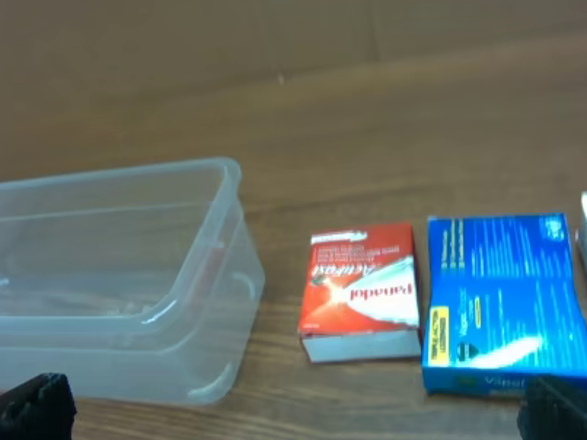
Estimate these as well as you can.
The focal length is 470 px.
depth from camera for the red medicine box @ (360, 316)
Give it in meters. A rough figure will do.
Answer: 0.28 m
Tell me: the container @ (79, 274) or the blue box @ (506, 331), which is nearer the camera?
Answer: the blue box
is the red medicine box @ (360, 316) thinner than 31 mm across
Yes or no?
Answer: no
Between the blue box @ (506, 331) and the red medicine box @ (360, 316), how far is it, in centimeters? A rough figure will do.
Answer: 8 cm
